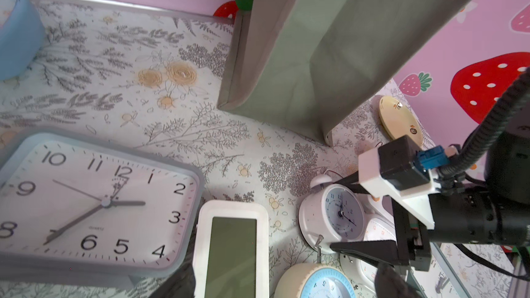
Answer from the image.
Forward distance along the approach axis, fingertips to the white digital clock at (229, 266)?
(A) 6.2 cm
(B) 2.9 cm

A

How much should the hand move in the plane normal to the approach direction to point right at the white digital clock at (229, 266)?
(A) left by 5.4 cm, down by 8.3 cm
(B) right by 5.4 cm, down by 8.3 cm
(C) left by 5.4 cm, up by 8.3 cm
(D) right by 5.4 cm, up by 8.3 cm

A

